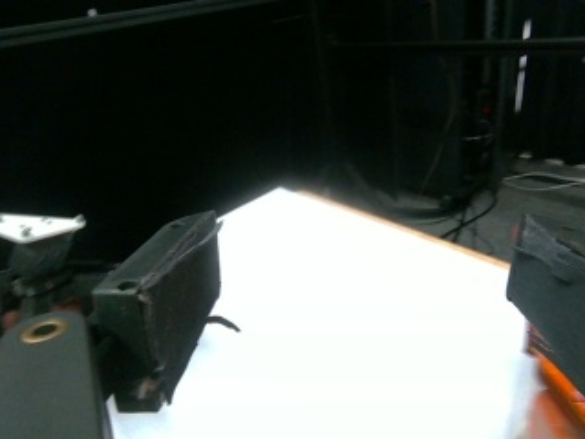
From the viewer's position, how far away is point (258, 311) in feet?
1.692

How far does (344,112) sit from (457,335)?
141.2cm

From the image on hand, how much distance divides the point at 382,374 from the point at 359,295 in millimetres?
125

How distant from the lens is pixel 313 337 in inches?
18.04

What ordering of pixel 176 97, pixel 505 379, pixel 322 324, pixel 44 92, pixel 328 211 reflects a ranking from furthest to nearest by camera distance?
pixel 176 97, pixel 44 92, pixel 328 211, pixel 322 324, pixel 505 379

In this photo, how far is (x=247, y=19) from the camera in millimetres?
1380

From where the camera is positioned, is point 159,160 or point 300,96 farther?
point 300,96

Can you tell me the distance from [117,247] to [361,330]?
105.7cm

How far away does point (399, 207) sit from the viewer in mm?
1873

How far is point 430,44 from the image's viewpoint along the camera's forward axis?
1175 mm

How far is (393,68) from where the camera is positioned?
1507 mm

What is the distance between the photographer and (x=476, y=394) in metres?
0.357

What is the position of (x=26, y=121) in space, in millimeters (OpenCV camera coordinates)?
(-677, -250, 1068)

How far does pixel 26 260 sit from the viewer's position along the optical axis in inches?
14.53

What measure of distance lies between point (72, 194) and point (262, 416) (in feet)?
3.368

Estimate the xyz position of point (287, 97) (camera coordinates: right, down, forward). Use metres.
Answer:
(-0.015, -0.493, 1.617)

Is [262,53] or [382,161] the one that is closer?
[262,53]

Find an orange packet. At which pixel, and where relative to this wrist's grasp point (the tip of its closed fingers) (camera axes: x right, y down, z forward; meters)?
(578, 416), offset (0.202, 0.145, 0.176)
